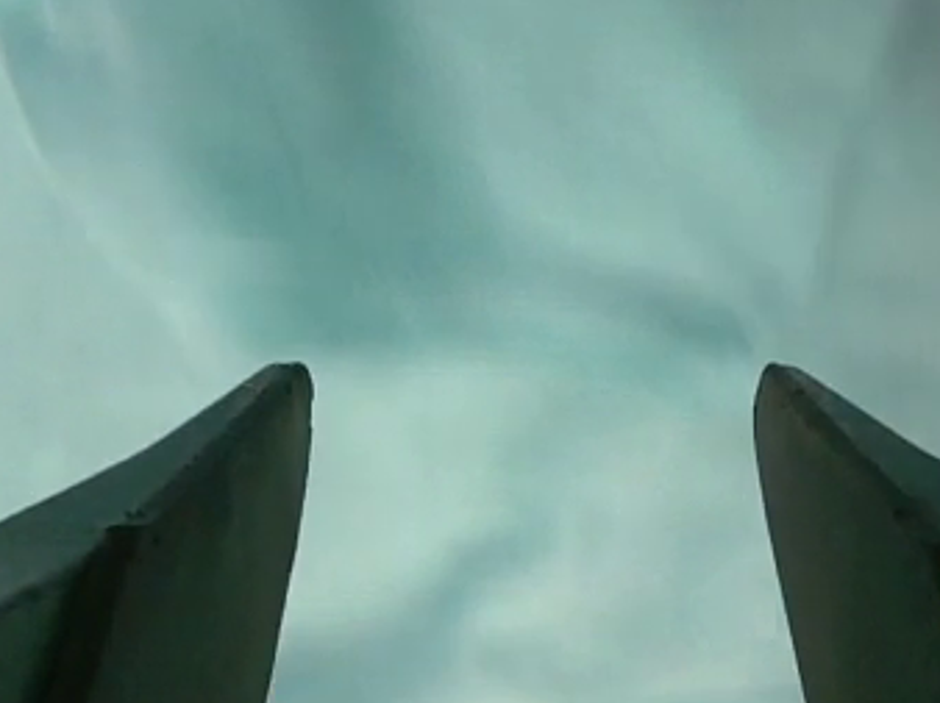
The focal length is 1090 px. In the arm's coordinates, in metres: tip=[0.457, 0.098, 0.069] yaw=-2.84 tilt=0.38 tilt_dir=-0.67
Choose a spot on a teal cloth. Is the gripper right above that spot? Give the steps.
Teal cloth: at (527, 1)
Spot straight below the gripper: (604, 188)
Offset right in the picture ≈ -0.013 m
Offset up in the picture ≈ 0.035 m
Picture right, in the arm's axes = (cos(yaw), sin(yaw)) = (cos(-2.84), sin(-2.84)) = (-0.955, -0.297)
Picture up, in the arm's axes = (-sin(yaw), cos(yaw)) = (0.297, -0.955)
Move = offset right × picture right + offset up × picture up = -0.013 × (-0.955, -0.297) + 0.035 × (0.297, -0.955) = (0.023, -0.030) m
Target = tip + move = (0.457, 0.098) + (0.023, -0.030) = (0.480, 0.068) m
Length of the move = √(0.023² + (-0.030)²) = 0.038 m
Lined up (within 0.02 m)? 0.038 ≥ 0.02, so no
